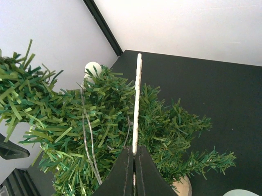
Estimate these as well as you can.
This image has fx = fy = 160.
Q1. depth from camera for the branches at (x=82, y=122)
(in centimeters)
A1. 12.2

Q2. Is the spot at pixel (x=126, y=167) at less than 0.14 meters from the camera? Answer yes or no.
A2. Yes.

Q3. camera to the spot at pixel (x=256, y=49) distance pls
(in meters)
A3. 0.448

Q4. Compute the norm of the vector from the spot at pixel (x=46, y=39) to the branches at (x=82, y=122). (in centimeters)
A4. 64.1

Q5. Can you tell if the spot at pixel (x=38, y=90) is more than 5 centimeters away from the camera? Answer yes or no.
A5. Yes.

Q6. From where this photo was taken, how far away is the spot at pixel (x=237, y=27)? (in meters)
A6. 0.432

